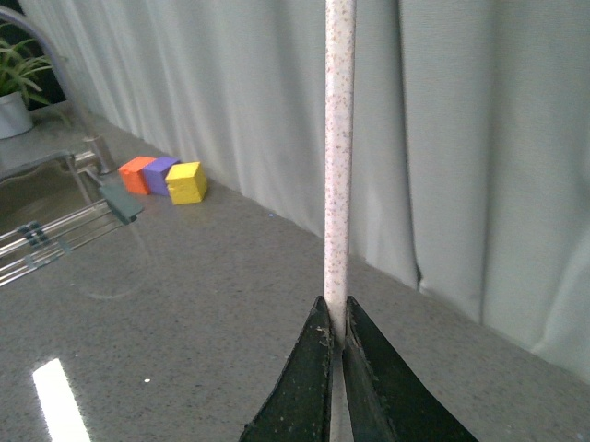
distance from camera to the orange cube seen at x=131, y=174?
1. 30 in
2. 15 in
1. 30 in
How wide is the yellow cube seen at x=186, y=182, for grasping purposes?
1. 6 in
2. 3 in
2. 3 in
